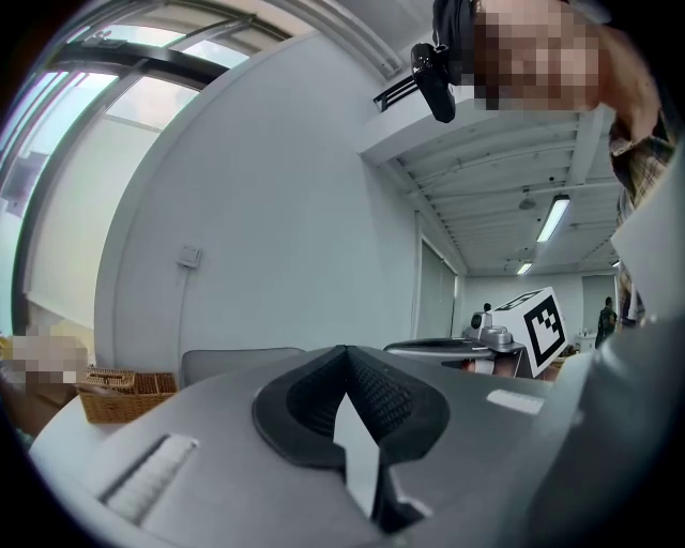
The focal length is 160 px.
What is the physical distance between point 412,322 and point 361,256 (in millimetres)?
1067

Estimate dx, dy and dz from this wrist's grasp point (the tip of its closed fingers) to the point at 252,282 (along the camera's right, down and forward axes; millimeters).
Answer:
(-409, -1, 536)

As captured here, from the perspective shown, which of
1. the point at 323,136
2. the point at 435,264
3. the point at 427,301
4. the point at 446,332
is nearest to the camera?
the point at 323,136

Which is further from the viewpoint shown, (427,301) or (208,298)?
(427,301)

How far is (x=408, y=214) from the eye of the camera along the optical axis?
1.755 metres

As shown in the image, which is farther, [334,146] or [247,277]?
[334,146]

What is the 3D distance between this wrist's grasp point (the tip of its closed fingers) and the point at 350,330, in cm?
98.1

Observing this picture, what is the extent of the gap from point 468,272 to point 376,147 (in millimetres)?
4473

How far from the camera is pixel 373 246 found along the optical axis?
1.241 m

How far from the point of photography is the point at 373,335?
1183mm

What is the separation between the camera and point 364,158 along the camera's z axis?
125.2cm

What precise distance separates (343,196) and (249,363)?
41.34 inches

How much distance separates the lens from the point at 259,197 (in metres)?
0.677

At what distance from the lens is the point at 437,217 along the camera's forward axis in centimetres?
218.6

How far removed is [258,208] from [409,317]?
166.3 cm

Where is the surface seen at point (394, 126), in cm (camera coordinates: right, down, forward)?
(38.6, -110.6, 97.2)

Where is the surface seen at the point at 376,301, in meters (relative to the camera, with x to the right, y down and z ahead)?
(0.249, 0.245, 1.231)

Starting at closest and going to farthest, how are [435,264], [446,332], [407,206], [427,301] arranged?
[407,206]
[427,301]
[435,264]
[446,332]

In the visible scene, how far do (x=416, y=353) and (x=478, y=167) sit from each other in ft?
6.664

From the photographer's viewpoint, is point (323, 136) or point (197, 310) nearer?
point (197, 310)

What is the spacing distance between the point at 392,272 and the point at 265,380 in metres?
1.436

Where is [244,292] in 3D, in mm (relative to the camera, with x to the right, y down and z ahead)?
(-426, 98, 622)

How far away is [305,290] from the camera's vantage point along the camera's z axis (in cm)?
82.5

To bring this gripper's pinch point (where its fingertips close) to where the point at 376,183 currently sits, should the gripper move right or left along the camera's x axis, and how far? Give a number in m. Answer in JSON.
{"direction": "right", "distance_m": 0.279}

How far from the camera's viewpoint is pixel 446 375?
61 mm

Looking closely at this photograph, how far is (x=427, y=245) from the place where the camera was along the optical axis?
2.556m

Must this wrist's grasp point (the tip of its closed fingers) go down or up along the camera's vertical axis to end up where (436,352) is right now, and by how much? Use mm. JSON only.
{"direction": "down", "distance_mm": 30}
